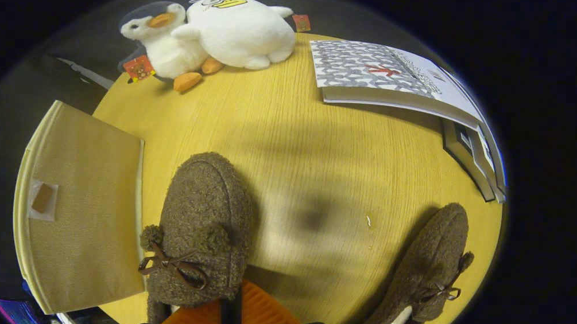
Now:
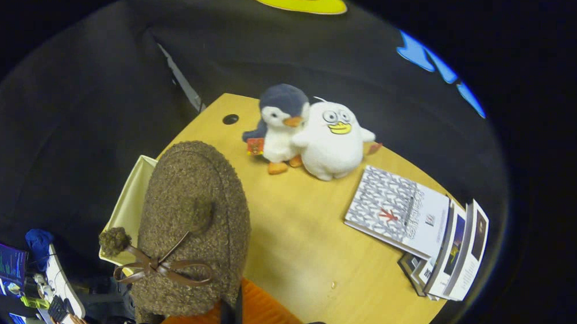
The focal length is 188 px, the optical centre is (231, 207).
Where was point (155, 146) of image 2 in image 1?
hidden
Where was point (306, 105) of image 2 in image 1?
[175, 6]
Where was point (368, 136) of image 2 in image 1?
[282, 9]
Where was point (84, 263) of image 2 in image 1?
hidden
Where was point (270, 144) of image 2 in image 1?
[155, 56]
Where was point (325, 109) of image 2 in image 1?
[204, 0]
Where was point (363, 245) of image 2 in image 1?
[381, 131]
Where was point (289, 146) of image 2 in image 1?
[179, 46]
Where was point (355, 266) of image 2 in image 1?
[390, 170]
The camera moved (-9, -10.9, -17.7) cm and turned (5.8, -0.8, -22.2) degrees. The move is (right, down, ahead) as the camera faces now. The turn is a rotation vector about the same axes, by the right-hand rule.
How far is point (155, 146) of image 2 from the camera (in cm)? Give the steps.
In image 1: hidden, so can't triangulate
Estimated depth ~ 92.9 cm
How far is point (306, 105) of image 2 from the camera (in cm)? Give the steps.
In image 1: (175, 6)
Lens distortion: too large to triangulate
Estimated depth ~ 27.5 cm
